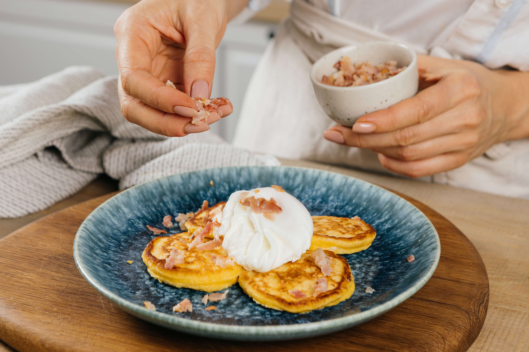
Input: closest to cam between the white ceramic bowl and the crispy bacon piece at (x=261, y=206)?
Output: the crispy bacon piece
Input: how far away is the pumpkin pancake at (x=299, y=284) from the white ceramic bowl at (x=366, y=94)
Answer in meters.
Output: approx. 0.185m
Input: Quick question, how long is the crispy bacon piece at (x=261, y=206)? Answer in meters.
Output: approx. 0.032m
Input: how long the pumpkin pancake at (x=299, y=284) in real life
Answer in meters.
Output: approx. 0.073m
Input: Give me the longest visible dimension of the white ceramic bowl. Answer in meters.
Output: approx. 0.090m
